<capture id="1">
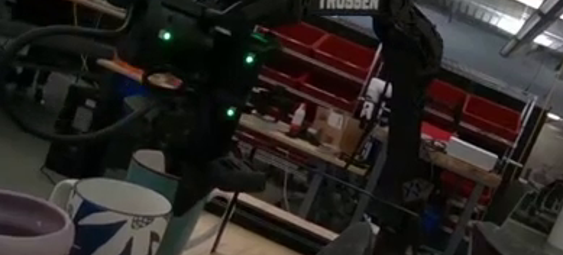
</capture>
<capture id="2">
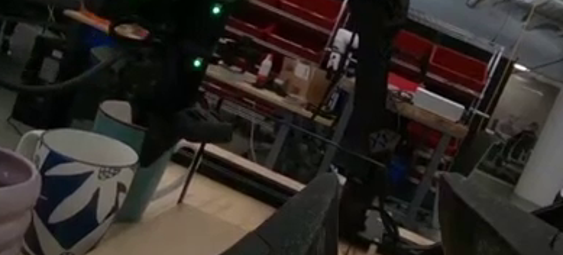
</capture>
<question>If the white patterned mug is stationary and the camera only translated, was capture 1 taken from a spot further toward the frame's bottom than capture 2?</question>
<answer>no</answer>
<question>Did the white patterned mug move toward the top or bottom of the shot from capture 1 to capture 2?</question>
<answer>top</answer>
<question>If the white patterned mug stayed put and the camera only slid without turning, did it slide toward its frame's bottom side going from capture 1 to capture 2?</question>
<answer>yes</answer>
